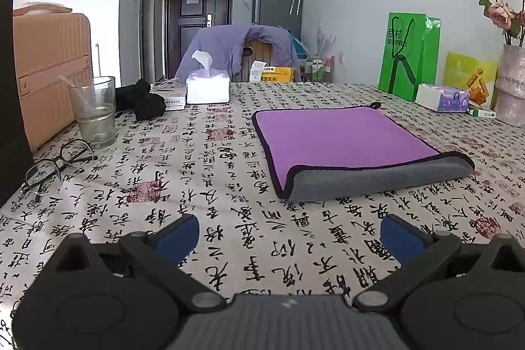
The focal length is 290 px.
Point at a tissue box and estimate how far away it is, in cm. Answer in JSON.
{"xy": [208, 87], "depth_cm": 62.6}
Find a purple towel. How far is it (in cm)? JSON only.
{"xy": [345, 141], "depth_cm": 46.5}
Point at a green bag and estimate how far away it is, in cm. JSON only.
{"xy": [408, 56], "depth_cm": 79.1}
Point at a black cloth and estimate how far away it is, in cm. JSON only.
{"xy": [140, 98], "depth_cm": 52.0}
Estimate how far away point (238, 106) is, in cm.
63.3
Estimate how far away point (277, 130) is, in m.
0.494
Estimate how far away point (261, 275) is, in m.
0.210
